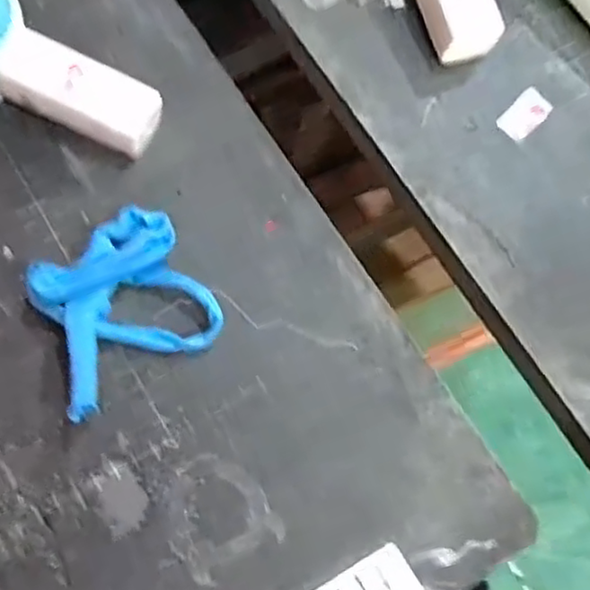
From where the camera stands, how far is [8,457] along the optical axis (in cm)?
28.5

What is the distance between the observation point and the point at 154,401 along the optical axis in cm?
30.3

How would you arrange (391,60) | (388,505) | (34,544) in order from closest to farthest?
1. (34,544)
2. (388,505)
3. (391,60)

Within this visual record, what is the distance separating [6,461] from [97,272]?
9.8 centimetres

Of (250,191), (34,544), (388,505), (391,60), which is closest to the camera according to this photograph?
(34,544)

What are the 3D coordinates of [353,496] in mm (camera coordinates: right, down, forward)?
(26, 94, 305)

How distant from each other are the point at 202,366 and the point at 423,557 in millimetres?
133

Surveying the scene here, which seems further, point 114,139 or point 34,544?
point 114,139

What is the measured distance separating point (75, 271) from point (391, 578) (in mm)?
200

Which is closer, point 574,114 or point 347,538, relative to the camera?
point 347,538

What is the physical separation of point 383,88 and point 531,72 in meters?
0.082

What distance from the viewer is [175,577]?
0.916 ft

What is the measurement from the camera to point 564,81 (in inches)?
15.46

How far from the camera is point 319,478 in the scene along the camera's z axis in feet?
1.003

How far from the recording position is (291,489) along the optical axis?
11.85 inches

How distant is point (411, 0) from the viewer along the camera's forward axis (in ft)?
1.300

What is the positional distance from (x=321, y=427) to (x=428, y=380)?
5.7 centimetres

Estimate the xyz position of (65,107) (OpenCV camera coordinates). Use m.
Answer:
(-0.115, -0.093, 0.324)

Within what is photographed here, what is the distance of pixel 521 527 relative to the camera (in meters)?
0.307

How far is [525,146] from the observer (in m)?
0.378

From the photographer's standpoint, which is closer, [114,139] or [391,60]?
[114,139]

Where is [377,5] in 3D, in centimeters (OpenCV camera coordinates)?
(4.3, -16.0, 39.2)

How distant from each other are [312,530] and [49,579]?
0.120 m
